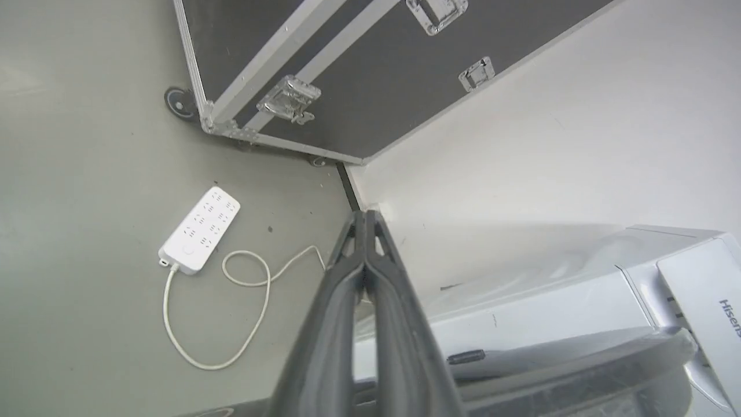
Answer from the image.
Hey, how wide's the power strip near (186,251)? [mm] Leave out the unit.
99
